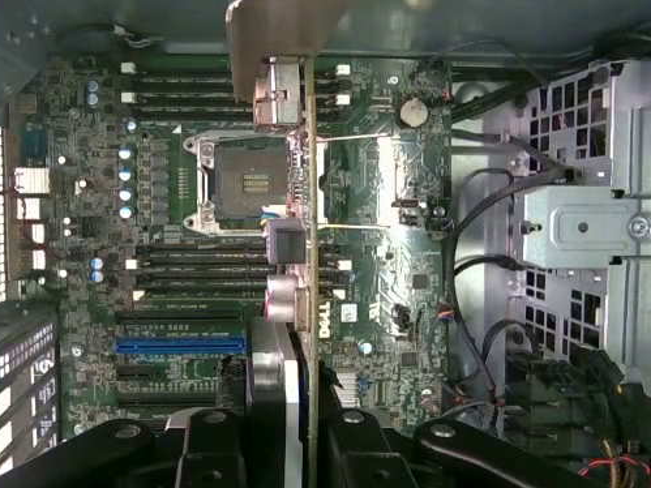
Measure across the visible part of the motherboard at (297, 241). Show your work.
Actual size ≈ 29.2 cm
Opposite edges: (32, 244), (443, 240)
Size in the image = √((443 − 32)² + (244 − 240)²) = 411 px
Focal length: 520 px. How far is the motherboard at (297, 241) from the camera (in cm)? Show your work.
Distance = focal length × actual size / size in the image = 520 × 29.2 / 411 = 36.9 cm
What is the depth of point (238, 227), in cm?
36.8
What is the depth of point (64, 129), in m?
0.363
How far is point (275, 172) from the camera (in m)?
0.367
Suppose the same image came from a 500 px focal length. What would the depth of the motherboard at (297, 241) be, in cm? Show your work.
Distance = focal length × actual size / size in the image = 500 × 29.2 / 411 = 35.5 cm
